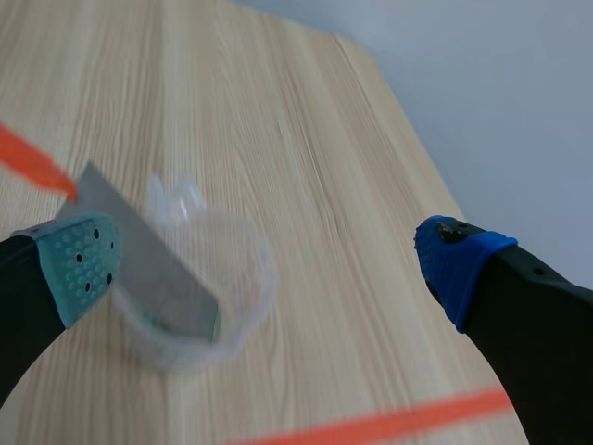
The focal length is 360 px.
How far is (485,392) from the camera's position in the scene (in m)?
0.347

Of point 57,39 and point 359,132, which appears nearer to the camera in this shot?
point 57,39

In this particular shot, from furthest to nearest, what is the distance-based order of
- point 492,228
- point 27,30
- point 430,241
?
point 492,228 → point 27,30 → point 430,241

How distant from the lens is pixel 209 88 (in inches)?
18.02

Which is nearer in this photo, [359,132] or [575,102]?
[359,132]

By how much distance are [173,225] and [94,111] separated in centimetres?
15.4

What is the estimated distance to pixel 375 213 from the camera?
1.442ft

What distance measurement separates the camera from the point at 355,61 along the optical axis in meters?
0.678

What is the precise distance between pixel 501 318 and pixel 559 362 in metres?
0.015

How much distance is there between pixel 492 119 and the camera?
0.730m

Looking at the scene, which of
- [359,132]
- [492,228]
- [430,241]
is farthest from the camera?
[492,228]

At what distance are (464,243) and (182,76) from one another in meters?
0.447

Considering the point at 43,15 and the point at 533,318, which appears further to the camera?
the point at 43,15

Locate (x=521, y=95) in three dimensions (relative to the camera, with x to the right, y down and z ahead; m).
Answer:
(0.417, -0.239, 0.683)

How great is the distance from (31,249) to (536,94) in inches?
32.01

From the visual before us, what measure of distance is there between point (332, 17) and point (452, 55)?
24.5 centimetres

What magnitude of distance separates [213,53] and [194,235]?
31.2 centimetres

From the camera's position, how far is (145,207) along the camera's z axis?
1.050ft

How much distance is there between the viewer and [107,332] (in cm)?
24.8

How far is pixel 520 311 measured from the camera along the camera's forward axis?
0.075m

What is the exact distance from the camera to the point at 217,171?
37.8cm

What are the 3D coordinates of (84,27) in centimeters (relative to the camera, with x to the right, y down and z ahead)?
(-26.3, -23.3, 43.2)

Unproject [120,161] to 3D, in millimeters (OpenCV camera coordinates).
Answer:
(-170, -55, 337)
